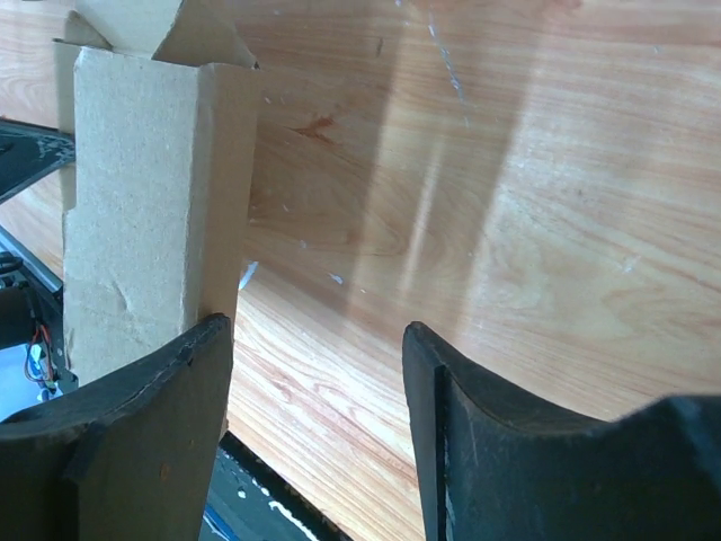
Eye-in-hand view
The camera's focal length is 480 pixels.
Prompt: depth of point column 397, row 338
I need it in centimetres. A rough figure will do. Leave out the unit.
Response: 22

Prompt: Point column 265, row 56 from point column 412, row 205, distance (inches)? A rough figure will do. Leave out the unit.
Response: 4

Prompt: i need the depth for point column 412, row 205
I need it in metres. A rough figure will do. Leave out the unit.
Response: 0.20

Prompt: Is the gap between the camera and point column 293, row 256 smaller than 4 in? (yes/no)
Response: No

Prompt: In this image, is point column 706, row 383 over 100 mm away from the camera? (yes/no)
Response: Yes

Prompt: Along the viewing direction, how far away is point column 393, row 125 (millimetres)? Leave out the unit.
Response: 198

